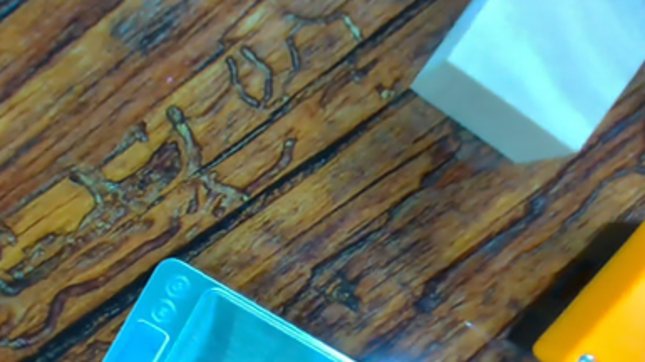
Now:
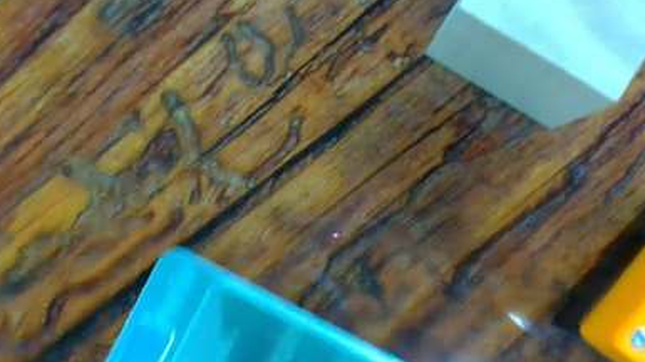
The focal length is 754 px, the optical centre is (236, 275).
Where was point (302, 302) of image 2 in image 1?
[286, 308]
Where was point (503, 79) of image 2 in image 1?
[479, 119]
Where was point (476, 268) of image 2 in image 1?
[443, 285]
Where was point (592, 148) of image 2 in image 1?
[551, 182]
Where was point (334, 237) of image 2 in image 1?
[318, 250]
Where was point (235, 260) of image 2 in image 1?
[227, 266]
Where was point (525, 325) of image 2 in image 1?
[484, 339]
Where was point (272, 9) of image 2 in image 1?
[273, 37]
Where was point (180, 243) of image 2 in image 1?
[177, 250]
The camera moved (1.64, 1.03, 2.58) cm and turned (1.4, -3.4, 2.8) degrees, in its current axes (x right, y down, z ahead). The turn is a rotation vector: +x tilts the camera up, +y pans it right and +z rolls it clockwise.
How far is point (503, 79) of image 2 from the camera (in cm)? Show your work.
In image 1: (479, 119)
Lens distortion: small
Corrected for the turn = (479, 119) rotated by (-1.4, 3.4, -2.8) degrees = (520, 122)
Parallax in y = 122 - 79 = 43 px
Pixels from centre = 122 - 275 = -153 px
Depth = (focal length * move down - pixels from centre * move ahead) / parallax = (754 * 1.03 - (-153) * 2.58) / 43 = (776.62 - (-394.74)) / 43 = 1171.36 / 43 = 27.2 cm
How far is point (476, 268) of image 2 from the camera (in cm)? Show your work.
In image 1: (443, 285)
Lens distortion: small
Corrected for the turn = (443, 285) rotated by (-1.4, 3.4, -2.8) degrees = (493, 292)
Parallax in y = 292 - 268 = 24 px
Pixels from centre = 292 - 275 = 17 px
Depth = (focal length * move down - pixels from centre * move ahead) / parallax = (754 * 1.03 - 17 * 2.58) / 24 = (776.62 - 43.86) / 24 = 732.76 / 24 = 30.5 cm
